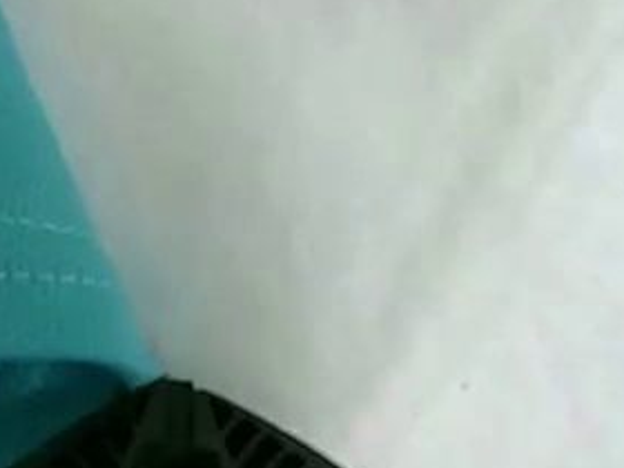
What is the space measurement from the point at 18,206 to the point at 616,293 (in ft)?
0.229

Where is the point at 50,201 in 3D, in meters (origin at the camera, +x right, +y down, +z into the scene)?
(-0.030, -0.004, 0.115)

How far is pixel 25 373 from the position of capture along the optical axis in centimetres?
11.7

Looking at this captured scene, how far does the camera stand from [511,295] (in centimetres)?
12.1

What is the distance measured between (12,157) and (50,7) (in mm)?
19

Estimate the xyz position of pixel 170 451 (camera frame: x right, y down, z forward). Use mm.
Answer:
(-16, 24, 110)

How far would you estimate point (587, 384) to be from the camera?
12.2 cm

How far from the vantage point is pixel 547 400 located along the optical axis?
122 mm

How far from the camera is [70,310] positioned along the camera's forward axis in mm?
114

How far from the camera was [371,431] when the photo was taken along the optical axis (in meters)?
0.123

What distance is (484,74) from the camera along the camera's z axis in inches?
4.72

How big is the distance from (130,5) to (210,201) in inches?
0.99

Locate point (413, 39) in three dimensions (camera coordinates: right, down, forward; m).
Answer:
(0.012, -0.023, 0.119)

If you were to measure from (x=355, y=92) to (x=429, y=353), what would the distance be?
3.2cm

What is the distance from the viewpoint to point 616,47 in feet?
0.391

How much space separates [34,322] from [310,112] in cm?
4.0

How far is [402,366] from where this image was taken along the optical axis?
0.400 feet

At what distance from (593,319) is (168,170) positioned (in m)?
0.054
